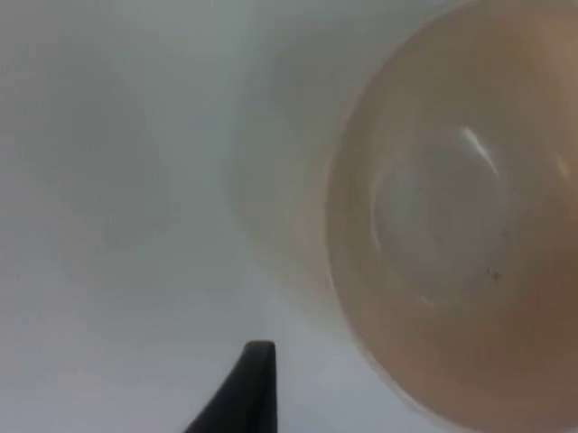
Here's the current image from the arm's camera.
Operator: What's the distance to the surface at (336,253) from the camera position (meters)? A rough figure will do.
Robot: ~0.23 meters
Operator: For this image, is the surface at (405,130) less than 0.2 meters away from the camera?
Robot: Nope
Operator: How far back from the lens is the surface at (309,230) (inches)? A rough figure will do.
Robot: ~9 inches
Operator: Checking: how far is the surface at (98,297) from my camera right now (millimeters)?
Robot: ~217 millimeters
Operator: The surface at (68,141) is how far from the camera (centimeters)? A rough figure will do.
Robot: ~21 centimeters
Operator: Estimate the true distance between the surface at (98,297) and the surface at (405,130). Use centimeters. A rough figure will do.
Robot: ~14 centimeters
